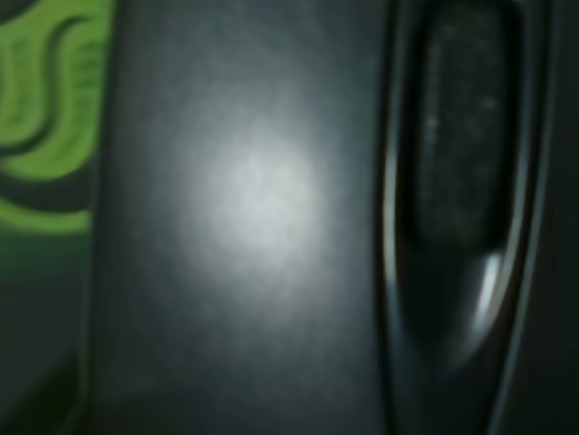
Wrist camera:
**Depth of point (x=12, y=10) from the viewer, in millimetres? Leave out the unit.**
235

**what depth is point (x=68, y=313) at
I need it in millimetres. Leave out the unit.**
254

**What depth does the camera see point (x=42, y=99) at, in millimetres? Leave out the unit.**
240

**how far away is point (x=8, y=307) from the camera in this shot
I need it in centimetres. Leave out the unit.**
25.6

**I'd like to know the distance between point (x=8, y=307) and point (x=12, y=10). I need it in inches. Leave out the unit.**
2.4

